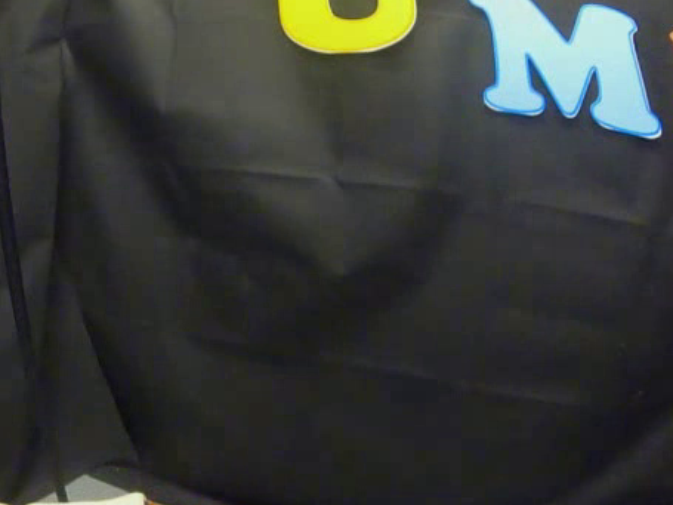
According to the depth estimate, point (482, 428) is 819 millimeters from the camera.
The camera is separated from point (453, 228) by 793 millimeters.
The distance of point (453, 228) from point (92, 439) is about 919 millimeters.
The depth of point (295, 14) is 797 millimeters.
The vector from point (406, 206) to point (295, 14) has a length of 444 millimeters.
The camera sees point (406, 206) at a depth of 798 millimeters.
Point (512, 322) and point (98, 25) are 1044 millimeters apart.
